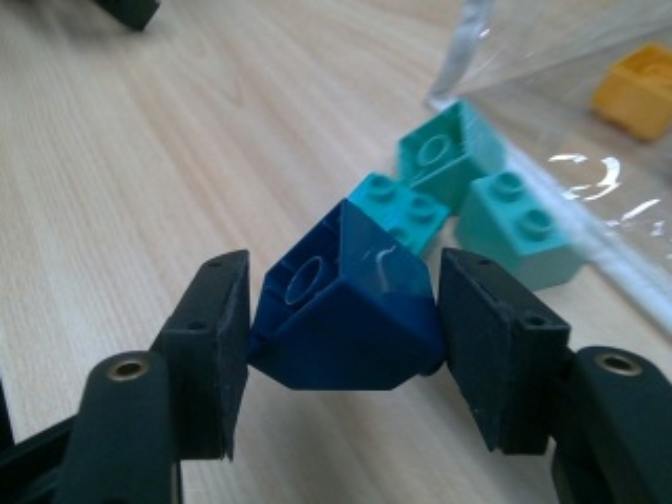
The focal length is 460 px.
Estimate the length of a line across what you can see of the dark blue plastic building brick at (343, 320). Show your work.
Actual size ≈ 3.8 cm
Opposite edges: (290, 250), (393, 386)
Size in pixels = √((393 - 290)² + (386 - 250)²) = 171 px
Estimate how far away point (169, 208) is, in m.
0.18
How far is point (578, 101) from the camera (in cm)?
21.5
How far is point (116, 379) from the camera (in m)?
0.06
